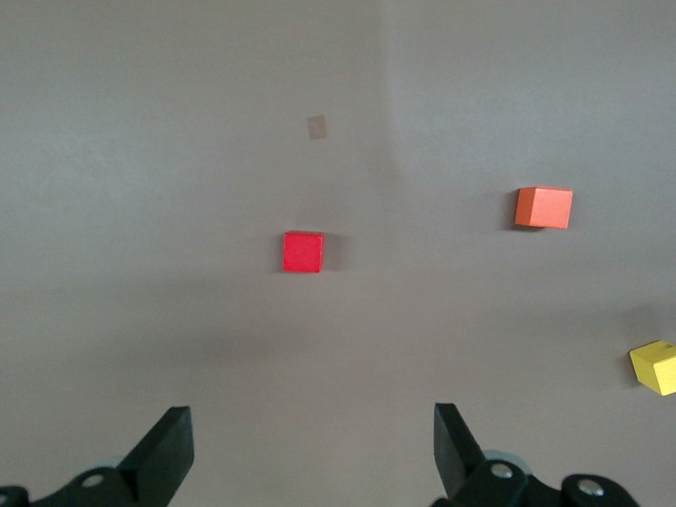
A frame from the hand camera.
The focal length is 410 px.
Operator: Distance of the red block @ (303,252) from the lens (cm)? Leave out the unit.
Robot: 52
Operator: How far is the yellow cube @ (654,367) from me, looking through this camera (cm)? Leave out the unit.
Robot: 54
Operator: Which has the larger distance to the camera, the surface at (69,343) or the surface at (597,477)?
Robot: surface at (69,343)
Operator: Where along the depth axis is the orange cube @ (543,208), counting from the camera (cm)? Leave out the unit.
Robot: 51
